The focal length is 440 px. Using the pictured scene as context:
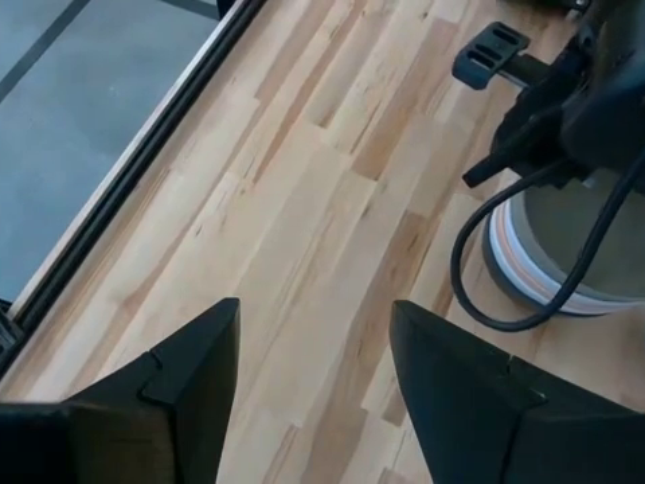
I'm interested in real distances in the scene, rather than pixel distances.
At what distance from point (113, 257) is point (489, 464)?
520 millimetres

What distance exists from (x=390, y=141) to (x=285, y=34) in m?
0.235

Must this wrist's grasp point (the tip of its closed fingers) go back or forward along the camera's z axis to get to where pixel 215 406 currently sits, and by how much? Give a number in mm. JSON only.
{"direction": "back", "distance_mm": 31}

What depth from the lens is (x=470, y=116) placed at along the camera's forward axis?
1.935 feet

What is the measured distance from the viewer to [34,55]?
172.1 centimetres

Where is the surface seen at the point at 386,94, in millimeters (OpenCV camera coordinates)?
(85, -200, 600)

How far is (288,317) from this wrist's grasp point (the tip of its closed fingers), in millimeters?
384

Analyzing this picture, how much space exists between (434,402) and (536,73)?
316mm

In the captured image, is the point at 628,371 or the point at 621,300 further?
the point at 628,371

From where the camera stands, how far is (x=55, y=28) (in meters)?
1.782

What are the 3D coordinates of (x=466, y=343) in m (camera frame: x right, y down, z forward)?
(0.027, 0.019, 0.083)

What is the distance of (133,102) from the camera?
163.1 cm

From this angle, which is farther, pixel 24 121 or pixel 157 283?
pixel 24 121

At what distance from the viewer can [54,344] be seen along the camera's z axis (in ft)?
1.536

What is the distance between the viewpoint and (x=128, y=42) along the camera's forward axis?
175.4 centimetres

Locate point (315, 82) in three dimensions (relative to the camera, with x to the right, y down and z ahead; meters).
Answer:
(-0.012, -0.221, 0.607)

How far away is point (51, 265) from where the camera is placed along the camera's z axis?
489 millimetres

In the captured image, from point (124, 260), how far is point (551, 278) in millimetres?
450

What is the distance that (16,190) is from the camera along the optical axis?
1.480 metres

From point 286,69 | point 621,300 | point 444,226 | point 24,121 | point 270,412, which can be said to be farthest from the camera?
point 24,121

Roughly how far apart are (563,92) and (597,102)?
0.080m

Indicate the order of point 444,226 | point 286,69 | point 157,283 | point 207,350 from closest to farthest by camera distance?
point 207,350 → point 157,283 → point 444,226 → point 286,69

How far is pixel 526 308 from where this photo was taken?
48.7 cm

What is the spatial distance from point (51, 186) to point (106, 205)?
1214 mm

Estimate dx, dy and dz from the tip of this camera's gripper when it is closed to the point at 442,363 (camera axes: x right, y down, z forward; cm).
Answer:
(2.2, 0.2, -2.8)

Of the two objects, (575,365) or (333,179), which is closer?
(575,365)

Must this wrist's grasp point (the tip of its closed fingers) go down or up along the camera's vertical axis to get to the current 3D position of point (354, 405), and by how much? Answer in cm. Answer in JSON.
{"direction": "down", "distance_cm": 15.0}
